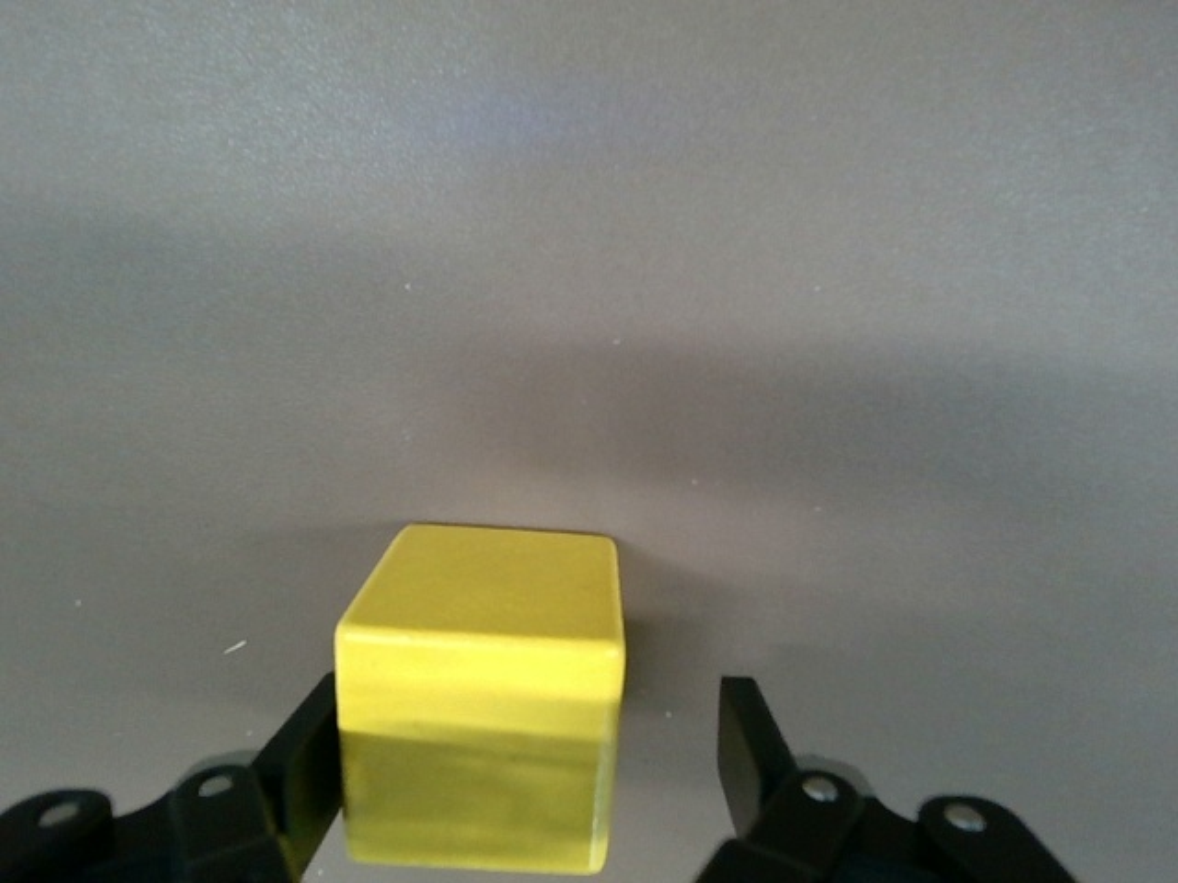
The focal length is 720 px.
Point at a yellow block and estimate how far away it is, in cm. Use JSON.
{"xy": [481, 648], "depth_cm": 12.3}
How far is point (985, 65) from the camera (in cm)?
13.9
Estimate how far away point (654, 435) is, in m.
0.16
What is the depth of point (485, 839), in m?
0.13
